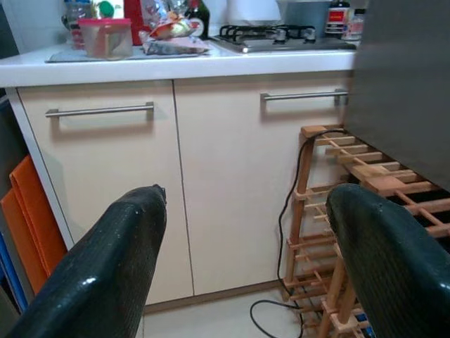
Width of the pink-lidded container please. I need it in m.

0.088 metres

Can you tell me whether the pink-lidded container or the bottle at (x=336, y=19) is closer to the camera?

the pink-lidded container

